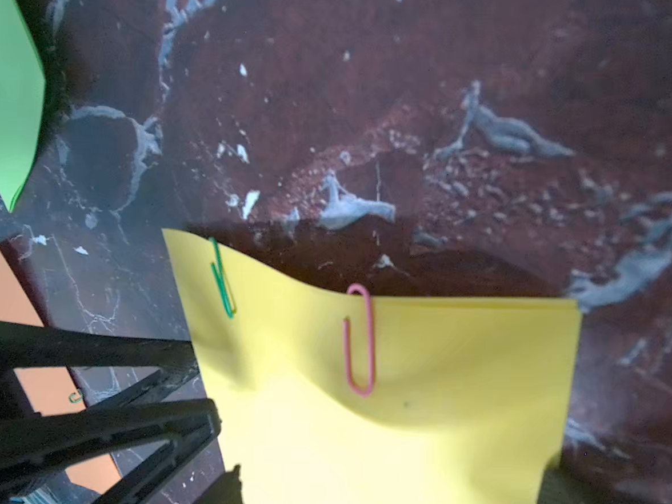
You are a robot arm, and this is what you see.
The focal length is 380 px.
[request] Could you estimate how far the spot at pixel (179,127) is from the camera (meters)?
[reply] 0.141 meters
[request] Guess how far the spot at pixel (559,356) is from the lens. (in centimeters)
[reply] 7.7 centimeters
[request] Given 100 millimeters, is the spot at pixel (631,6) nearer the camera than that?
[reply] Yes
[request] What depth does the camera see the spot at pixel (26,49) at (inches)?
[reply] 6.9 inches
